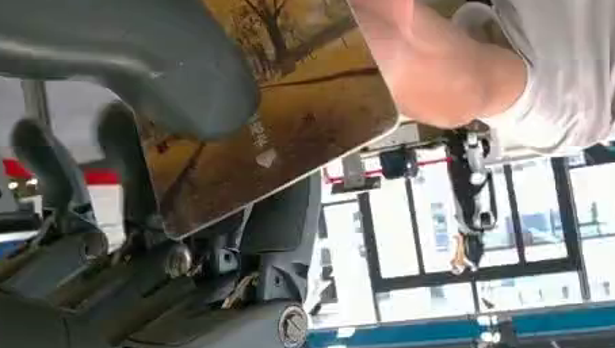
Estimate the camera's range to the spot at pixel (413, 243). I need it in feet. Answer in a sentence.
Its depth is about 25.8ft.

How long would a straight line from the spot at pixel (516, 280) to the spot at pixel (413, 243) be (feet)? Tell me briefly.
4.5ft or so.

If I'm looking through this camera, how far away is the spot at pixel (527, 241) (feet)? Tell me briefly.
About 25.3ft.

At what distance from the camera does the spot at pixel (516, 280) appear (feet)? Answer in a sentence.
Its depth is about 25.5ft.

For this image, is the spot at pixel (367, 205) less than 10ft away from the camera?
no

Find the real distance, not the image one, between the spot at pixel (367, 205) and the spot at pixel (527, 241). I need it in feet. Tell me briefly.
Somewhere around 6.8ft.

